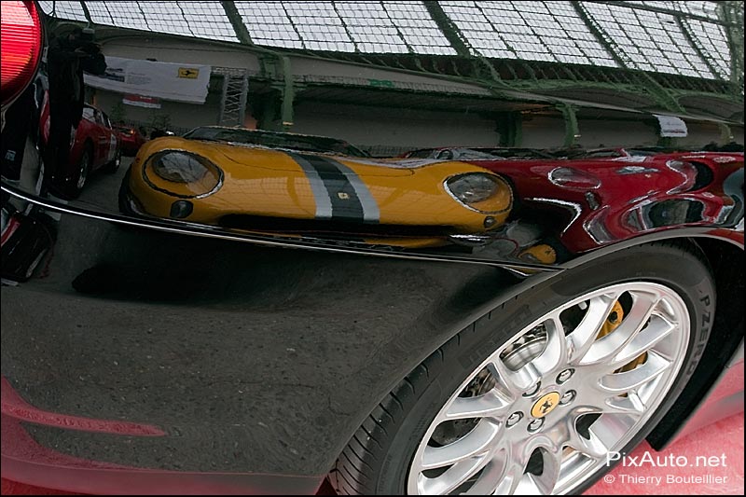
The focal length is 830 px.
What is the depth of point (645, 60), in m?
1.141
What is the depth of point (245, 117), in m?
0.978
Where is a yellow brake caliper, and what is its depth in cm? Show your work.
Position in the image: (613, 326)
Edges: (614, 303), (633, 368)
Size in the image = sqrt((633 - 614)^2 + (368 - 303)^2) = 68 px
Physical size: about 11.3 cm
Depth = focal length * physical size / size in the image = 830 * 11.3 / 68 = 137.9 cm
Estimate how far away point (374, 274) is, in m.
1.065
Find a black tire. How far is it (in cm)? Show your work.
Position in the image: (492, 331)
Edges: (330, 474), (702, 261)
Size in the image = sqrt((702 - 330)^2 + (474 - 261)^2) = 429 px
Physical size: about 62.1 cm
Depth = focal length * physical size / size in the image = 830 * 62.1 / 429 = 120.1 cm
